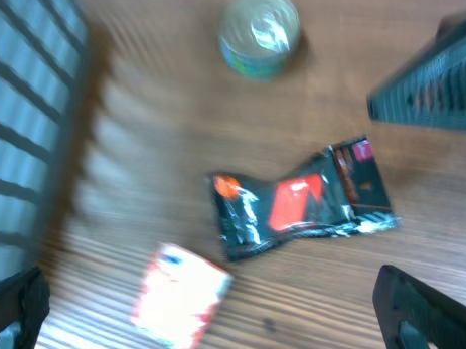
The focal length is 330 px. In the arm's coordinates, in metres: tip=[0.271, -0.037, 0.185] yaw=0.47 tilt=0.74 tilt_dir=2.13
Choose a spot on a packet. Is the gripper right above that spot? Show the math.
Packet: pixel (326, 202)
Where the gripper would land: (229, 269)
Gap right in the picture ≈ 0.084 m
Gap up in the picture ≈ 0.055 m
Picture right, in the arm's axes = (cos(yaw), sin(yaw)) = (cos(0.47), sin(0.47)) = (0.892, 0.453)
Picture up, in the arm's axes = (-sin(yaw), cos(yaw)) = (-0.453, 0.892)
Move = gap right × picture right + gap up × picture up = 0.084 × (0.892, 0.453) + 0.055 × (-0.453, 0.892) = (0.050, 0.087) m
Target = tip + move = (0.271, -0.037) + (0.050, 0.087) = (0.321, 0.050) m
Distance to move = √(0.050² + 0.087²) = 0.100 m
Lined up (within 0.02 m)? 0.100 ≥ 0.02, so no
